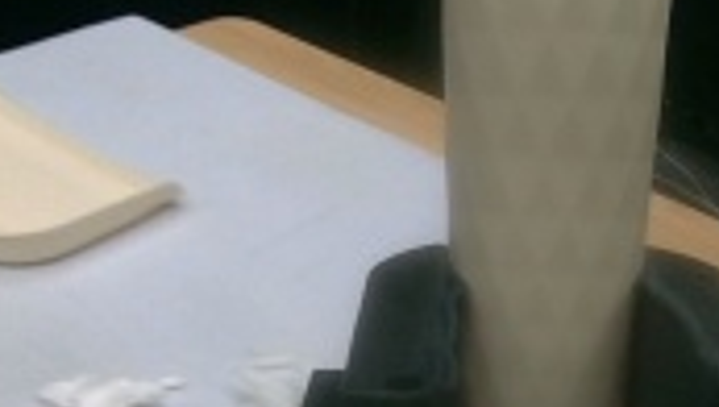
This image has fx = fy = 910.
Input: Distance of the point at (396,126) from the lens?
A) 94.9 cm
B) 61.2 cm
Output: B
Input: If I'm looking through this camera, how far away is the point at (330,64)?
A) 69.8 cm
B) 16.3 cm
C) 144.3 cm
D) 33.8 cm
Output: A
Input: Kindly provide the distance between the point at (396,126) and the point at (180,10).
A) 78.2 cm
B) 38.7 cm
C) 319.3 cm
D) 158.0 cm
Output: A
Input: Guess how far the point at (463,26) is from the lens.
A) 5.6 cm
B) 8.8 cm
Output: B
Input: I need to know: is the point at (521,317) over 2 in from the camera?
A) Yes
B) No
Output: A
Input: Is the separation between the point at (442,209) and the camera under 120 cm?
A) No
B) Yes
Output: B
